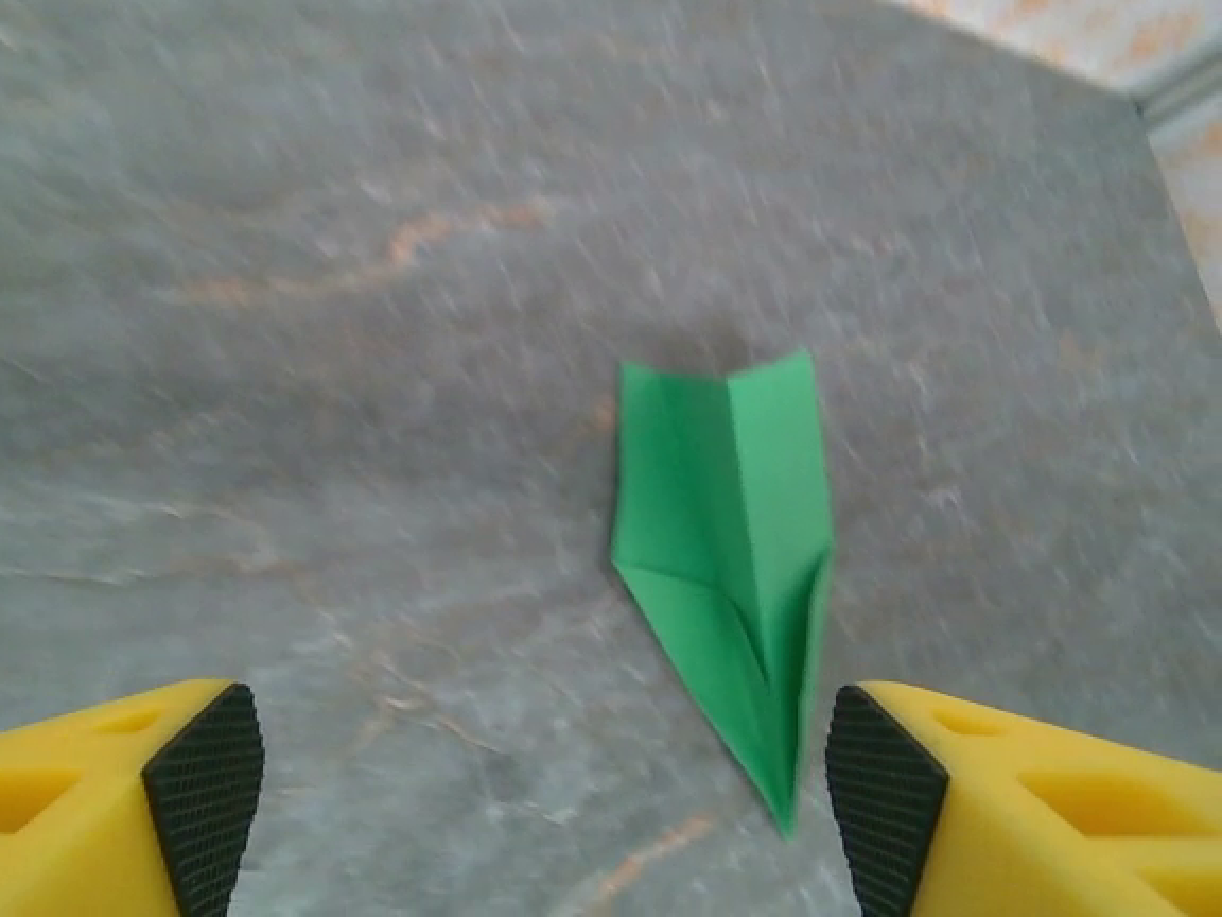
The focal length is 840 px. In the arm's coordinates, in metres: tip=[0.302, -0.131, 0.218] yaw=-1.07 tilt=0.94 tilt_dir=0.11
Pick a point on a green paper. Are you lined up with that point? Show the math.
Green paper: pixel (724, 535)
Going straight down, the gripper lands at: (253, 741)
Offset right in the picture ≈ 0.172 m
Offset up in the picture ≈ 0.079 m
Picture right, in the arm's axes = (cos(yaw), sin(yaw)) = (cos(-1.07), sin(-1.07)) = (0.480, -0.877)
Picture up, in the arm's axes = (-sin(yaw), cos(yaw)) = (0.877, 0.480)
Move = offset right * picture right + offset up * picture up = 0.172 * (0.480, -0.877) + 0.079 * (0.877, 0.480) = (0.152, -0.113) m
Goal = tip + move = (0.302, -0.131) + (0.152, -0.113) = (0.454, -0.244) m
Distance to move = sqrt(0.152^2 + (-0.113)^2) = 0.189 m
Lined up (within 0.02 m)? 0.189 >= 0.02, so no
